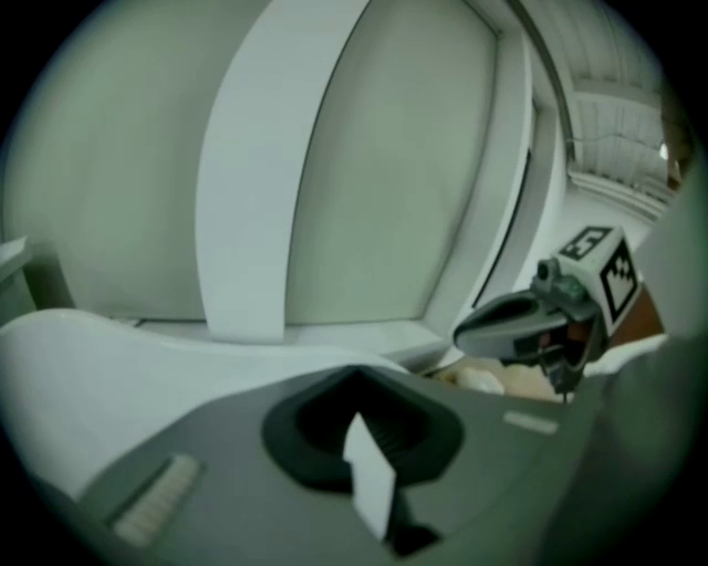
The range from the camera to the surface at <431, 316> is ninety centimetres.
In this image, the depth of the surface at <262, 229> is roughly thirty centimetres.
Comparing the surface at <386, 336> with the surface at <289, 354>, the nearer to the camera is the surface at <289, 354>.
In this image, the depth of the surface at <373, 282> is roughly sixty-nine centimetres.
